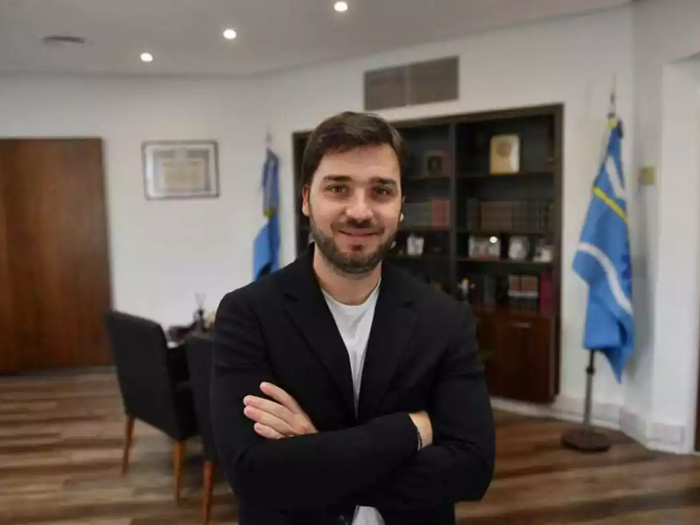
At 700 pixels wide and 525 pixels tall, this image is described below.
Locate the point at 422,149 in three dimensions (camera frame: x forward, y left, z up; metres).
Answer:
(5.14, -0.60, 0.93)

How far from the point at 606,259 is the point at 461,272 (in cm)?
132

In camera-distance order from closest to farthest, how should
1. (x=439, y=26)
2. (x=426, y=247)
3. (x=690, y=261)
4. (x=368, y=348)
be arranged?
(x=368, y=348), (x=690, y=261), (x=439, y=26), (x=426, y=247)

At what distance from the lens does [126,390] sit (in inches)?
137

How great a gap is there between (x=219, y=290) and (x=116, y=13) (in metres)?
2.93

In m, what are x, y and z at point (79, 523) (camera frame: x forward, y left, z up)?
(3.03, 1.30, -1.25)

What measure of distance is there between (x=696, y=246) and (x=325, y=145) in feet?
10.3

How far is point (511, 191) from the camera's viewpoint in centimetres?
469

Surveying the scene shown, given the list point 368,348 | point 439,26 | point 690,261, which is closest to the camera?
point 368,348

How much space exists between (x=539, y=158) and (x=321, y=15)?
185cm

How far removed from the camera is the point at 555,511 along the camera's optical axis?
3050 millimetres

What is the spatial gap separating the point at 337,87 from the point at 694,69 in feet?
9.12

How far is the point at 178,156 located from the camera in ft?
19.4

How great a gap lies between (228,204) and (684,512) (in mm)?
4498

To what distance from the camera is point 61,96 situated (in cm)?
569

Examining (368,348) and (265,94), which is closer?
(368,348)

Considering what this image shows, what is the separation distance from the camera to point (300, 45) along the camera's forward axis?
4779 mm

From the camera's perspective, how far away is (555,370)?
4.31m

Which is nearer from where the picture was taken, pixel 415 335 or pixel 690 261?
pixel 415 335

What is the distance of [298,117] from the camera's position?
18.6 ft

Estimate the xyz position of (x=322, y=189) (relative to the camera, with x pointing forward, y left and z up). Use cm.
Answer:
(126, 6, 15)

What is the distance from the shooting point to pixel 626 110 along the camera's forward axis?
3929 mm

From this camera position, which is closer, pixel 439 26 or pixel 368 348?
pixel 368 348
